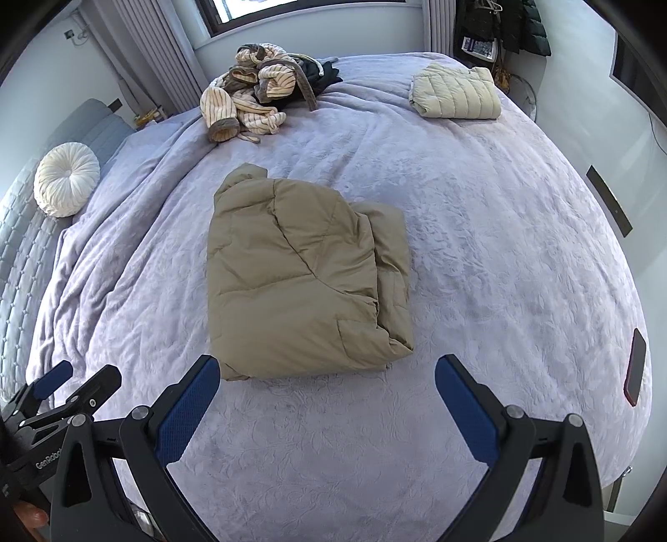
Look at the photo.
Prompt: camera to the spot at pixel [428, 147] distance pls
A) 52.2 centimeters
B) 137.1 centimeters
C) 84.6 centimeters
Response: A

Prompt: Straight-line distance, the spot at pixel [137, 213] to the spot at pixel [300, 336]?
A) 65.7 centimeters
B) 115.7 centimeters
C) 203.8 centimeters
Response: A

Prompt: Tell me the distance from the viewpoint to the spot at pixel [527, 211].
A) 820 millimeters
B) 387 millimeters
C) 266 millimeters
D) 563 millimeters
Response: B

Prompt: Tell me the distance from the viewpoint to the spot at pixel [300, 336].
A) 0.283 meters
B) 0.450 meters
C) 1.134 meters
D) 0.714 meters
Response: A

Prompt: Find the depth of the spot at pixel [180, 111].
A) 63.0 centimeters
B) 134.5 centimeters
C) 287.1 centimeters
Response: B

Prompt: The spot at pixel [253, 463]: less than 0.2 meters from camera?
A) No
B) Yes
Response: A

